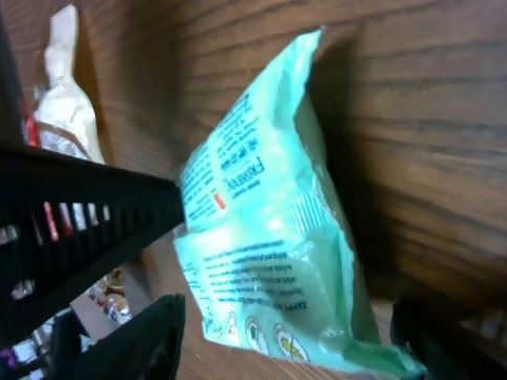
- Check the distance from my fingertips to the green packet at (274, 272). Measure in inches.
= 0.5
